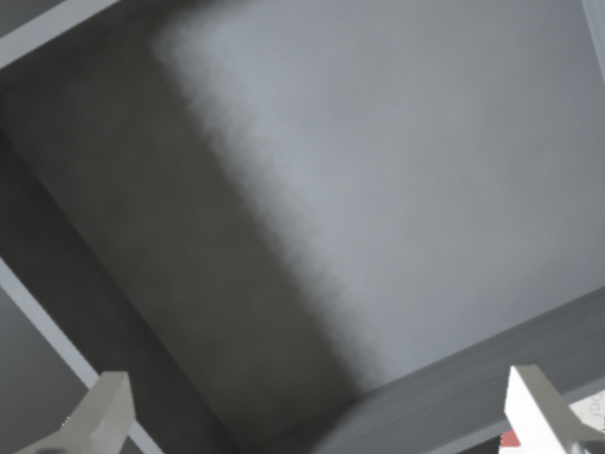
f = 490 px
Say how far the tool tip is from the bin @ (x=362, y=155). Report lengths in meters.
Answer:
Approximately 0.142 meters.
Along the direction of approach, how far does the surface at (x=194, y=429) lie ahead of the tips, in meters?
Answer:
Approximately 0.103 meters.
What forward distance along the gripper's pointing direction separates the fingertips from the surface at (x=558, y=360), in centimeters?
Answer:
Approximately 10.5 centimeters.
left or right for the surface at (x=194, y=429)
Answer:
Left.
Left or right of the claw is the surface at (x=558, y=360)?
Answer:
Right.
